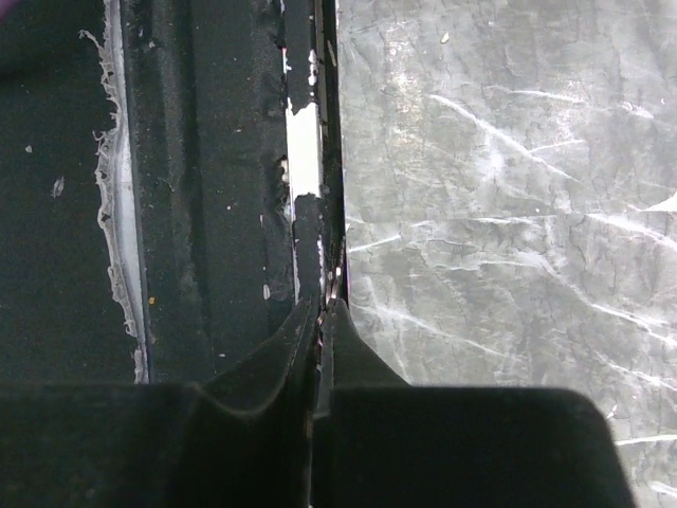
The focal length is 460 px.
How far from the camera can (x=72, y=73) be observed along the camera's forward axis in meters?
0.144

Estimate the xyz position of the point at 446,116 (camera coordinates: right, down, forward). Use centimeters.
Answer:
(3.5, -4.5, 15.0)

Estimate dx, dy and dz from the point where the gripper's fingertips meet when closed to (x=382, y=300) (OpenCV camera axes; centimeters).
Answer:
(2.0, -0.2, 0.6)

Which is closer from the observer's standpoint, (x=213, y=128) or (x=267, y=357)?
(x=267, y=357)

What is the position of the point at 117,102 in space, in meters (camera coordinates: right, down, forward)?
(-0.070, -0.048, 0.146)

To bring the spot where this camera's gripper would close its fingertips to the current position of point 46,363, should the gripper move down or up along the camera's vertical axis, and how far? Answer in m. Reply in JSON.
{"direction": "down", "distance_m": 0.018}

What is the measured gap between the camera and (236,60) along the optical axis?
148 mm

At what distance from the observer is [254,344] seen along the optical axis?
0.155 meters

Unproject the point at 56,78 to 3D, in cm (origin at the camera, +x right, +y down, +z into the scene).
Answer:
(-9.0, -5.6, 14.4)

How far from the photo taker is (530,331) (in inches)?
6.11

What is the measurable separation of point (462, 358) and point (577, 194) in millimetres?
67

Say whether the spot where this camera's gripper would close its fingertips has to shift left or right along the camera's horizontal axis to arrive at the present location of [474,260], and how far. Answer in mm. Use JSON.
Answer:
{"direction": "right", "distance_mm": 51}

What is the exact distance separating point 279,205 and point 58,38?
8.7 centimetres

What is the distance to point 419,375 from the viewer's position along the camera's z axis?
157mm

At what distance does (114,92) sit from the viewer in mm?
145

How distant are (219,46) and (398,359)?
11.9cm

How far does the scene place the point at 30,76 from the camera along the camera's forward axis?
0.144 metres

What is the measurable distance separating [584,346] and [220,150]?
0.456ft

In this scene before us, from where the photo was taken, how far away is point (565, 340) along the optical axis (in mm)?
155

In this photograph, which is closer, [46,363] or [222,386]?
[222,386]

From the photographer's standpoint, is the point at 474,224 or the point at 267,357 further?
the point at 474,224

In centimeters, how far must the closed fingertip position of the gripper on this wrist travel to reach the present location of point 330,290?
0.9

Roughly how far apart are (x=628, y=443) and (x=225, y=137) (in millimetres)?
173

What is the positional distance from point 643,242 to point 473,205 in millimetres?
59

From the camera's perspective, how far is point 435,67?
148 mm
